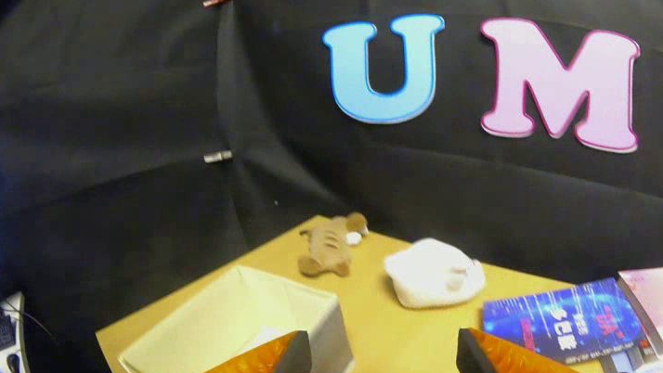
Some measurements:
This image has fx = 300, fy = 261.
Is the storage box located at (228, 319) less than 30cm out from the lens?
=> no
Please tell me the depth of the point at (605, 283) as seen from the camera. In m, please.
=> Close to 0.354m.
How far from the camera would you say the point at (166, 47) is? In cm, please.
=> Roughly 88.3cm from the viewpoint.
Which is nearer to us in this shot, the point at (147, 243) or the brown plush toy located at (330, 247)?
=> The brown plush toy located at (330, 247) is in front.
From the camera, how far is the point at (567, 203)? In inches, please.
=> Close to 21.4in.
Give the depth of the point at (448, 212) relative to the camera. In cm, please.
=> Depth: 74.6cm.
